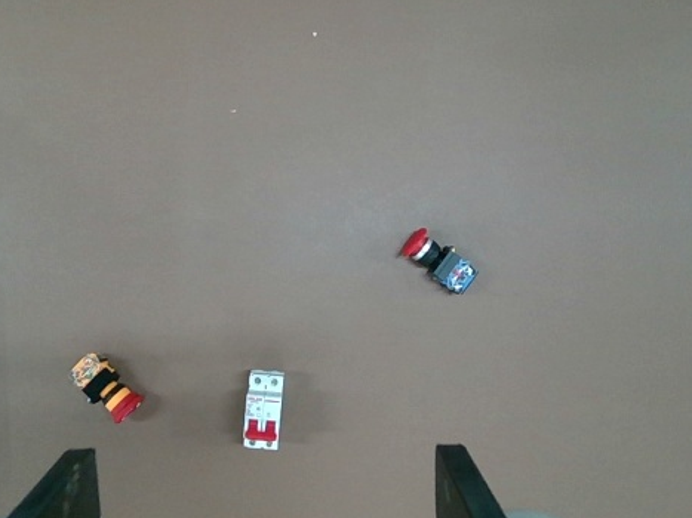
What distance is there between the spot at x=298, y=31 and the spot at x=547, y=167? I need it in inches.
approximately 12.7 in

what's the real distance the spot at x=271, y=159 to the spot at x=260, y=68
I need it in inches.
approximately 4.1 in

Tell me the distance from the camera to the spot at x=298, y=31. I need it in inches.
approximately 25.3 in

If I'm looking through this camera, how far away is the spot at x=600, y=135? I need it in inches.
approximately 26.4 in

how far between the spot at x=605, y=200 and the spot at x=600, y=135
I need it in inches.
approximately 2.9 in

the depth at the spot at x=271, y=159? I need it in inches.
approximately 25.1 in

